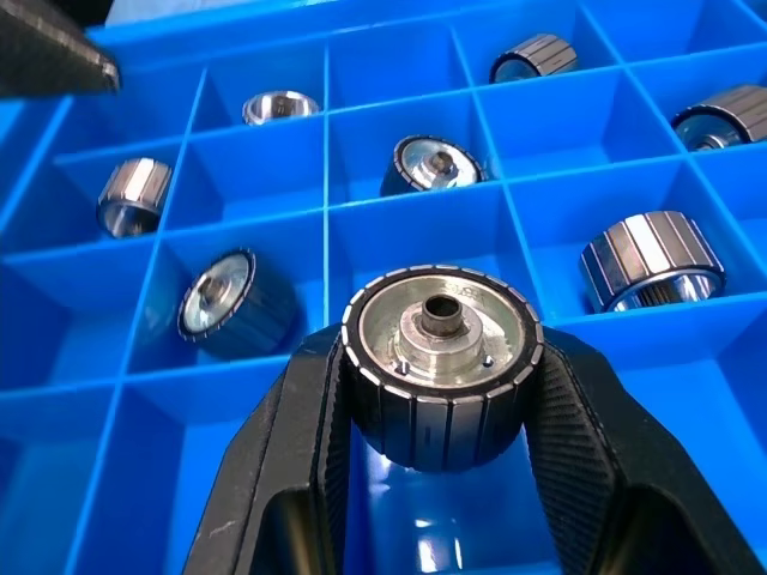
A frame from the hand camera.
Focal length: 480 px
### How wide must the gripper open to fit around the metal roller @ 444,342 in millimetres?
31 mm

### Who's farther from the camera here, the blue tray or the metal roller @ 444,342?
The blue tray

